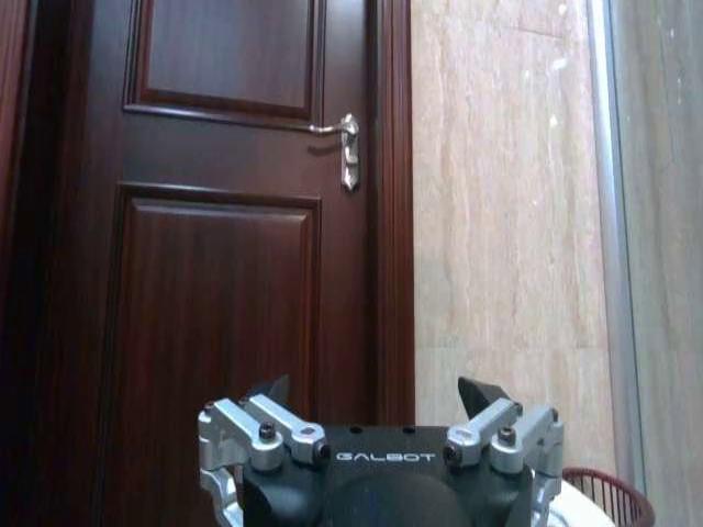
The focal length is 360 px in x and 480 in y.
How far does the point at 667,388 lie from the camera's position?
84.5 cm

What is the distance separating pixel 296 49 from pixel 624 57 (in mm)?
829

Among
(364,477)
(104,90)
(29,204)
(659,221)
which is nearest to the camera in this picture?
(364,477)

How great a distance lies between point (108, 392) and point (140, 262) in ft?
0.686

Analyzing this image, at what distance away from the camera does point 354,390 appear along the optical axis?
2.720ft

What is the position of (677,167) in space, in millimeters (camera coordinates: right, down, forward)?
(816, -193, 919)

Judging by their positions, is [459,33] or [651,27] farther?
[651,27]

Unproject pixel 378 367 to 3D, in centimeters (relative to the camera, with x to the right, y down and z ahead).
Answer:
(4.3, 15.5, 74.8)

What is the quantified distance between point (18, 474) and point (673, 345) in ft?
4.642

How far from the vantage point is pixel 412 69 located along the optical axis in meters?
0.836

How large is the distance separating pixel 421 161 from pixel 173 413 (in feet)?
2.219

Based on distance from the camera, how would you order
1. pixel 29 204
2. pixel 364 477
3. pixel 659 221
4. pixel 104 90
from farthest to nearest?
pixel 659 221 > pixel 104 90 > pixel 29 204 > pixel 364 477

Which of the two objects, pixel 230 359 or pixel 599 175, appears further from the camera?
pixel 599 175

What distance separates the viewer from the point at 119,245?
0.768 m

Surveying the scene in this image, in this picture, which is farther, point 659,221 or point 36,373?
point 659,221

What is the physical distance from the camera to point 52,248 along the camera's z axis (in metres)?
0.736

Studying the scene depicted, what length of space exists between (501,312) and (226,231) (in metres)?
0.634

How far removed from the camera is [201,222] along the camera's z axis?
2.643 feet

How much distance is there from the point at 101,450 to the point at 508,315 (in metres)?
0.885

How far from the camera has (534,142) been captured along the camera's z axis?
0.877 m

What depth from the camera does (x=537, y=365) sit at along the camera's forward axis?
0.806m

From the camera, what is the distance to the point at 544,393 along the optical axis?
80.1 cm

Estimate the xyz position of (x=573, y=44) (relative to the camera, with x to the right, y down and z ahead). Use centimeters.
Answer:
(56.3, -43.7, 93.5)
